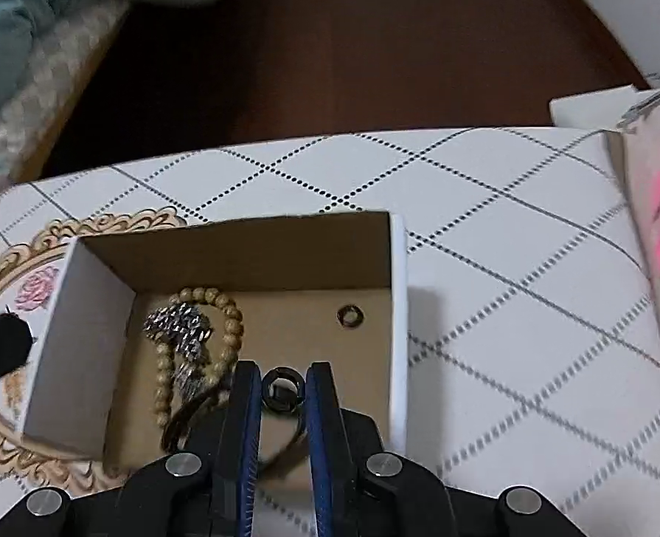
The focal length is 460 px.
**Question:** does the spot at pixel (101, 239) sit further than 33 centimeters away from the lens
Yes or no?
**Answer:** no

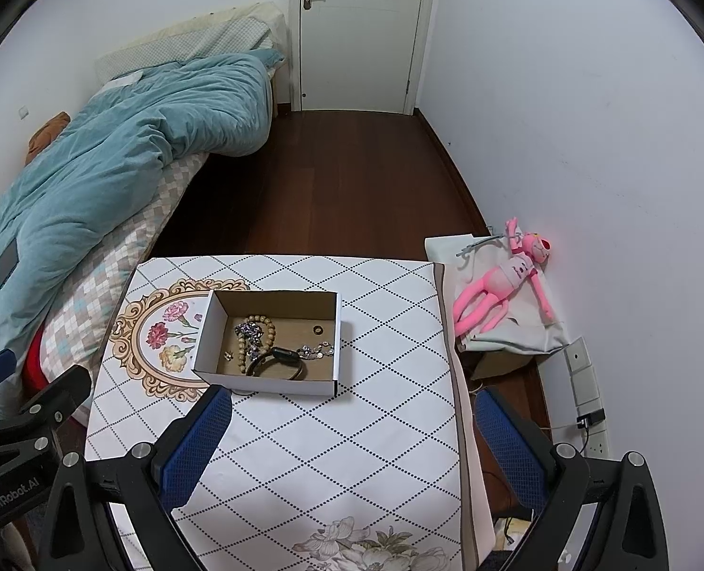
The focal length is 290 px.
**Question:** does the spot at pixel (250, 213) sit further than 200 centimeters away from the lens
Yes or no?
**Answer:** no

